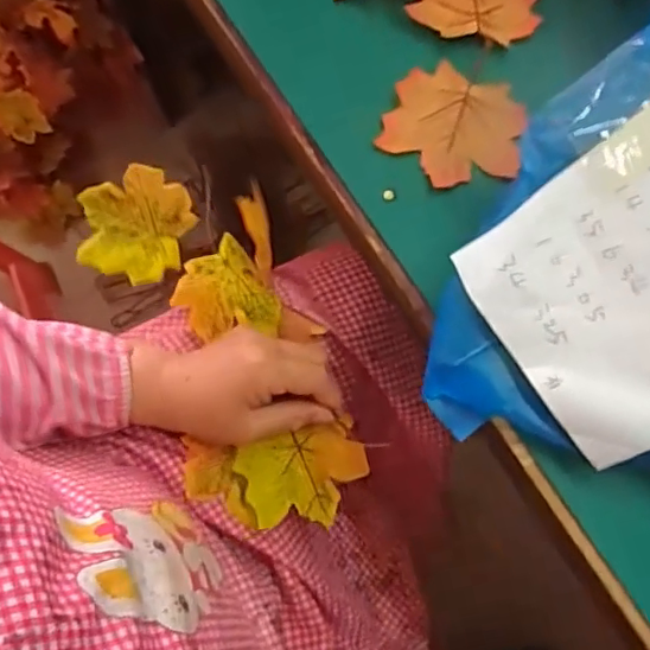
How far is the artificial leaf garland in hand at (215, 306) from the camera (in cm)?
49.0
